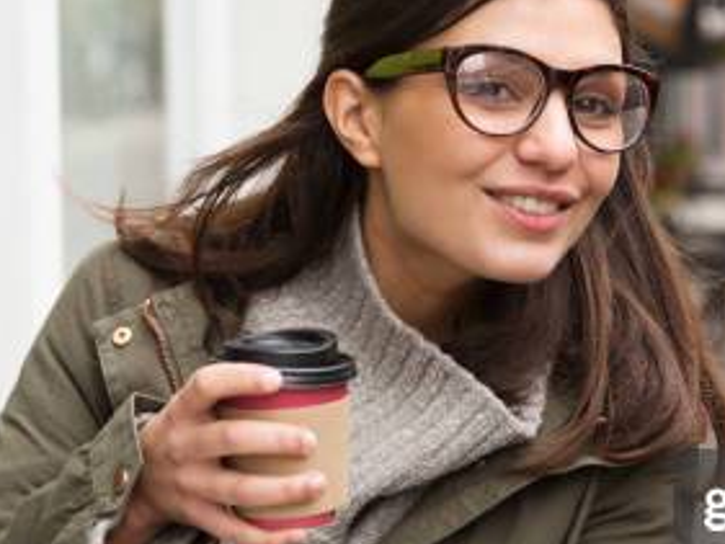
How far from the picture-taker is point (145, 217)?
2.76m

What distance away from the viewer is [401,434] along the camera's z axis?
8.11 feet

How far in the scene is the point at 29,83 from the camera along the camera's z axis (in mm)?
4431

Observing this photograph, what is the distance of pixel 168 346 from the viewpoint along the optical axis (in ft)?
8.29

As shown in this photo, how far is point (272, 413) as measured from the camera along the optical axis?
6.72 ft

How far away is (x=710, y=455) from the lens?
263 centimetres

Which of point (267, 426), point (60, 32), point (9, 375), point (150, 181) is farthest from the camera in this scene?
point (150, 181)

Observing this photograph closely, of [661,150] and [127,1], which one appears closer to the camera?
[127,1]

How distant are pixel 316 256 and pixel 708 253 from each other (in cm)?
117

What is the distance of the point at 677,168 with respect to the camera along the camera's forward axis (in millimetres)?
14908

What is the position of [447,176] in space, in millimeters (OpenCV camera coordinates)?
(85, -95, 2455)

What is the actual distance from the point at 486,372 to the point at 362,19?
0.39m

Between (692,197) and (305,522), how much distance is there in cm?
1556

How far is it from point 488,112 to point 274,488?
0.54 meters

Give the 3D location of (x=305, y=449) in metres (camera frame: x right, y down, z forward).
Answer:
(-0.05, 0.15, 2.05)

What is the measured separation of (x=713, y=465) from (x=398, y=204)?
0.45 m

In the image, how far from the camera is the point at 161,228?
2.71 meters

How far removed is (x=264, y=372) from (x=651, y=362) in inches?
25.7

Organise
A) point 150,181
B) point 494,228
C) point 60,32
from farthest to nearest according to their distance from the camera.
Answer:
point 150,181, point 60,32, point 494,228

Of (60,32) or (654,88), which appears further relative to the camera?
(60,32)

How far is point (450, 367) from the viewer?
8.24 ft

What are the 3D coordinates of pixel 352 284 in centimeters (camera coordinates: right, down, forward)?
(-1, 1, 262)

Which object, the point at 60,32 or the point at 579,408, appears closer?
the point at 579,408
